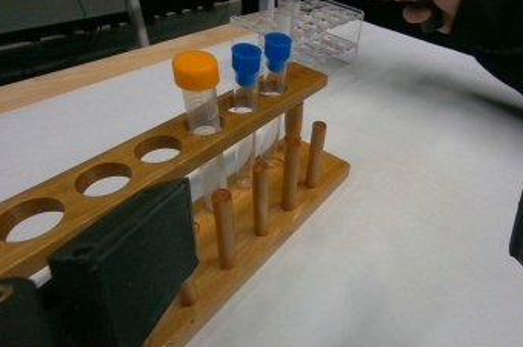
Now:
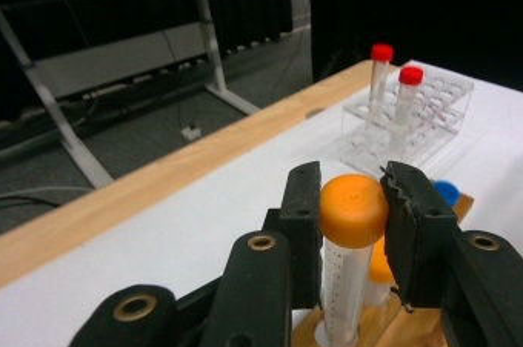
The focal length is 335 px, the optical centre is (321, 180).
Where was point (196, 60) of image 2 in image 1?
[118, 23]
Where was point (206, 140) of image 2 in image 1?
[96, 63]
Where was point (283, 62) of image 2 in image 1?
hidden
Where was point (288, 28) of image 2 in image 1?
out of view
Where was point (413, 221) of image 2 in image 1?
on the gripper
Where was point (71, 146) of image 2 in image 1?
out of view
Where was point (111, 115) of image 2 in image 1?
[10, 75]
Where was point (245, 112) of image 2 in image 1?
hidden
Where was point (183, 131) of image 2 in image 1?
hidden
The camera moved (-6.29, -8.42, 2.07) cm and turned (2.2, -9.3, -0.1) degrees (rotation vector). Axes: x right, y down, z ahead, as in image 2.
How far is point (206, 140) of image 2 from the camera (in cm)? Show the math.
Same point in image 1: (96, 63)
Lens distortion: small
Corrected for the turn = (96, 63) rotated by (-2.2, 9.3, 0.1) degrees = (170, 86)
Parallax in y = 86 - 140 = -54 px
Pixels from centre = 86 - 180 = -94 px
Depth = (focal length * move down - pixels from centre * move ahead) / parallax = (335 * (-8.42) - (-94) * 2.07) / (-54) = (-2820.7 - (-194.58)) / (-54) = -2626.12 / (-54) = 48.6 cm
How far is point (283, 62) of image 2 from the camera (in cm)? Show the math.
Same point in image 1: hidden, so can't triangulate
Depth ~ 226.0 cm
